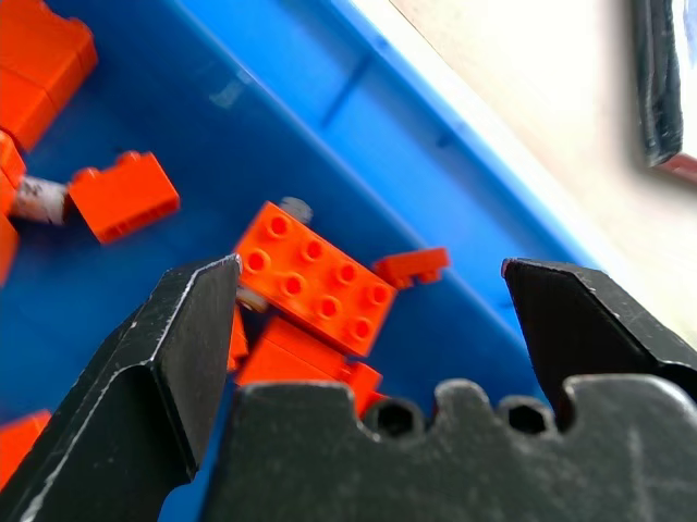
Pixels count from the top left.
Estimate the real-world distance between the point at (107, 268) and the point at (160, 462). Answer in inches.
approximately 4.3 in
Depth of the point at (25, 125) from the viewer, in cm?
approximately 13.8 cm
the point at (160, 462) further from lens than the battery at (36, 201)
no
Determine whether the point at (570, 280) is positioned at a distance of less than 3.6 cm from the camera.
no
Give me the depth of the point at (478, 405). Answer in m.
approximately 0.056 m
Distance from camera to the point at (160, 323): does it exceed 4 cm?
yes
